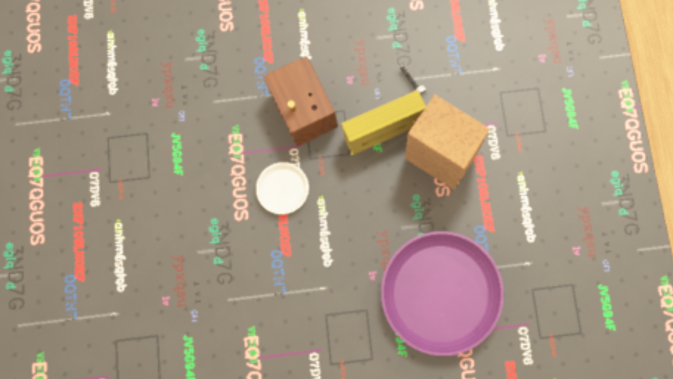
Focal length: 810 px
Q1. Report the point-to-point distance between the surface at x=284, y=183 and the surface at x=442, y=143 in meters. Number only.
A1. 0.199

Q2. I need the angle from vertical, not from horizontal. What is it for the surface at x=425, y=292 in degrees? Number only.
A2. 90

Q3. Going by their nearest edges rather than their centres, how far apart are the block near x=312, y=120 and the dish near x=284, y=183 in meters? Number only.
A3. 0.022

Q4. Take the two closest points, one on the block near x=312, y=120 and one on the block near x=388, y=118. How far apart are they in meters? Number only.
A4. 0.015

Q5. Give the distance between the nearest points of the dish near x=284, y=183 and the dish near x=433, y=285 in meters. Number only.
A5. 0.113

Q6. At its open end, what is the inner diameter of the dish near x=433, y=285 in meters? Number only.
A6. 0.122

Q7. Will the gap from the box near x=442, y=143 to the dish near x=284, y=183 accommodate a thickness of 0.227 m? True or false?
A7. false

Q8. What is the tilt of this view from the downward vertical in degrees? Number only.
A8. 11

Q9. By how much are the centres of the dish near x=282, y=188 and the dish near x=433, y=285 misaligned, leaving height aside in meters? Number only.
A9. 0.204

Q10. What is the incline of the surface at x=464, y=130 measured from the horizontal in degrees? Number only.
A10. 0

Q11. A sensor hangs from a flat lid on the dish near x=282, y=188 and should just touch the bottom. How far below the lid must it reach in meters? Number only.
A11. 0.008

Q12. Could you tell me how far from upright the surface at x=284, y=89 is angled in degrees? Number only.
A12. 90

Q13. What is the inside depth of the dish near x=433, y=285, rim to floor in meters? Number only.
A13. 0.018

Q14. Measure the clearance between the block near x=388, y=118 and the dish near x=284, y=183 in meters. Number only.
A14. 0.056

